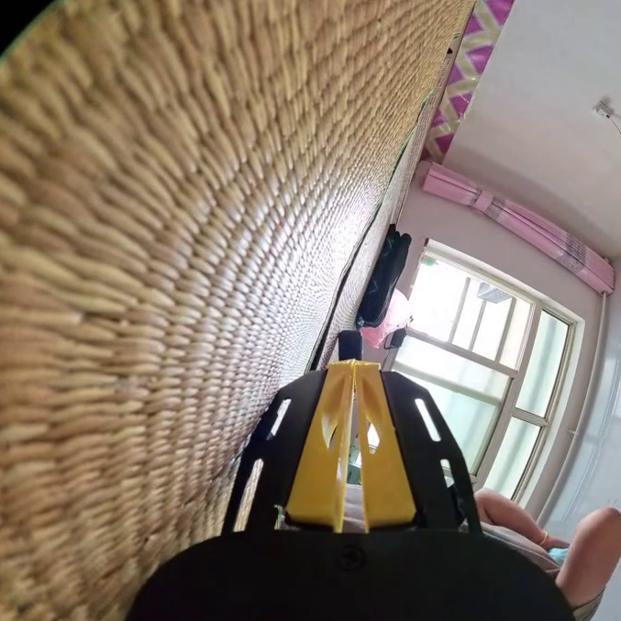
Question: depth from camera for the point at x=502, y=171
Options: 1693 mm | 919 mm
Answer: 1693 mm

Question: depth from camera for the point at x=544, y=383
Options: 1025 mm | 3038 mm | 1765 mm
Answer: 1765 mm

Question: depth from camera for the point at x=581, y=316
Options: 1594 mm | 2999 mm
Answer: 1594 mm

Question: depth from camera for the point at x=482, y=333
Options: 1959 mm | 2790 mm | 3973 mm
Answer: 1959 mm

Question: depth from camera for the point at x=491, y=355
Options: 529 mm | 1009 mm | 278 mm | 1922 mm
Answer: 1922 mm

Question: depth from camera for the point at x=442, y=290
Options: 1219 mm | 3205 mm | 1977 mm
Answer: 1977 mm

